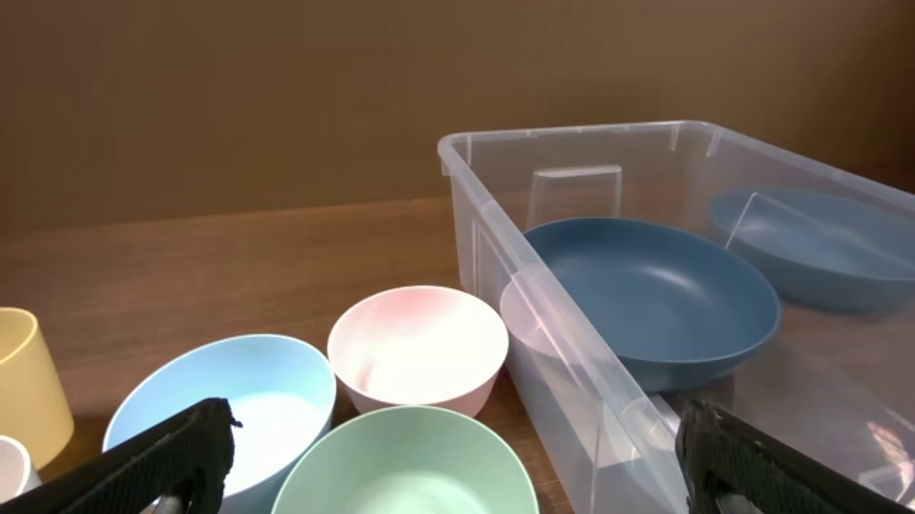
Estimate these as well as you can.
- To centre the light blue bowl located at (262, 370) in a zoomed-in view, which direction should the image itself be dragged, right or left?
- Right
- To get the light blue bowl located at (262, 370) more centred, should the arm rotate the camera a bit left?
- Yes
- Which image half, right or left, should the arm drop a lid in so it shares a side with the part of the container located at (818, 390)?
- Right
